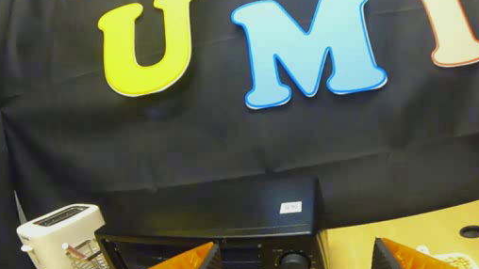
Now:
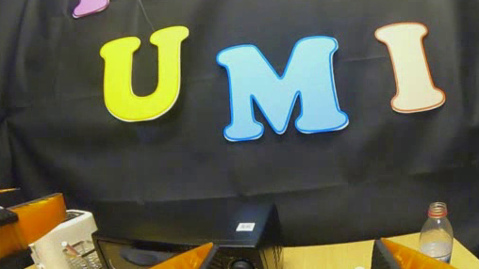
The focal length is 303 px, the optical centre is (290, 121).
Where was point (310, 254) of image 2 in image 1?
[359, 235]
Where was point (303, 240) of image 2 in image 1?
[346, 219]
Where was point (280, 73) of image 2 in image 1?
[306, 28]
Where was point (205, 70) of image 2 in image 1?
[219, 31]
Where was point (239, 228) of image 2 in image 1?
[282, 209]
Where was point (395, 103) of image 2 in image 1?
[436, 57]
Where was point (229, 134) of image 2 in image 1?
[252, 100]
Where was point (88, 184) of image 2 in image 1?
[92, 173]
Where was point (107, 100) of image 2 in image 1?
[109, 74]
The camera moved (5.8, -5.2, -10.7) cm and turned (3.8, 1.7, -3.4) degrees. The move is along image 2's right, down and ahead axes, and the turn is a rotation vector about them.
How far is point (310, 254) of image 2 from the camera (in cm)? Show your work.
Same point in image 1: (359, 235)
Lens distortion: too large to triangulate
Depth ≈ 67.7 cm
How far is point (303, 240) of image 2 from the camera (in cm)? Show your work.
Same point in image 1: (346, 219)
Lens distortion: too large to triangulate
Depth ≈ 77.0 cm
